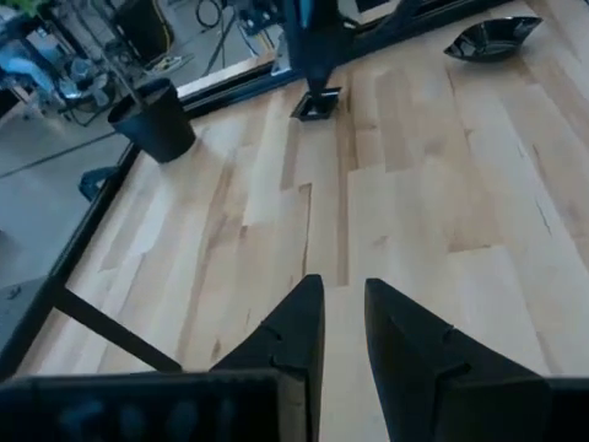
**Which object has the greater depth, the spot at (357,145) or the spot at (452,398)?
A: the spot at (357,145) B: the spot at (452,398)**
A

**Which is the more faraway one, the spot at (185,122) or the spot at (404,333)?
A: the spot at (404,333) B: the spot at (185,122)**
B

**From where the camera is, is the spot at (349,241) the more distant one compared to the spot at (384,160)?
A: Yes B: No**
B

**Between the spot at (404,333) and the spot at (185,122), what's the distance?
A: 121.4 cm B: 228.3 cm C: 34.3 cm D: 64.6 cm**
D

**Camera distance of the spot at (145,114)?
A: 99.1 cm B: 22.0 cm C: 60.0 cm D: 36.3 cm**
C

